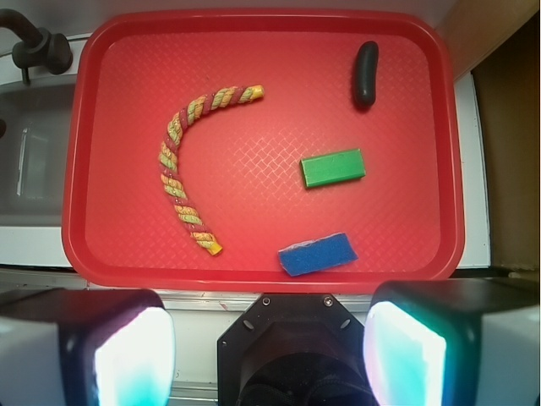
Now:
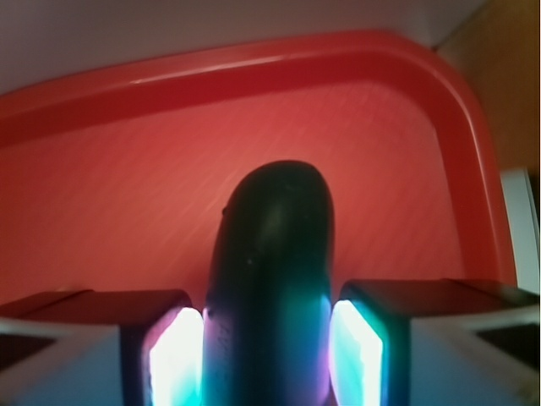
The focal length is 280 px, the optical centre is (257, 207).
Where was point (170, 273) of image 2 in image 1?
[296, 88]
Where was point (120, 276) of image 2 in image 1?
[276, 85]
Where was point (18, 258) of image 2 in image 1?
[234, 72]
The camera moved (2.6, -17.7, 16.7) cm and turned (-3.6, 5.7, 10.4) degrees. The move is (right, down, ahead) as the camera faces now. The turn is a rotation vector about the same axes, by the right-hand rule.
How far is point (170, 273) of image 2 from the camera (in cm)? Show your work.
In image 1: (296, 88)
Lens distortion: small
Corrected for the turn = (296, 88) rotated by (3.6, -5.7, -10.4) degrees = (245, 65)
Parallax in y = 65 - 273 = -208 px
Pixels from centre = 65 - 207 = -142 px
Depth = (focal length * move down - pixels from centre * move ahead) / parallax = (280 * (-17.7) - (-142) * 16.7) / (-208) = (-4956 - (-2371.4)) / (-208) = -2584.6 / (-208) = 12.4 cm
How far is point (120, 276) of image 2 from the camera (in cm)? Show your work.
In image 1: (276, 85)
Lens distortion: small
Corrected for the turn = (276, 85) rotated by (3.6, -5.7, -10.4) degrees = (224, 64)
Parallax in y = 64 - 276 = -212 px
Pixels from centre = 64 - 207 = -143 px
Depth = (focal length * move down - pixels from centre * move ahead) / parallax = (280 * (-17.7) - (-143) * 16.7) / (-212) = (-4956 - (-2388.1)) / (-212) = -2567.9 / (-212) = 12.1 cm
